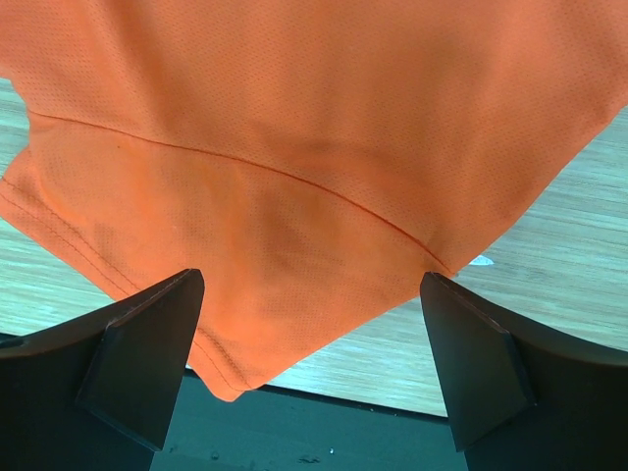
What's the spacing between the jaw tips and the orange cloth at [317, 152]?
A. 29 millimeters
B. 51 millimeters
B
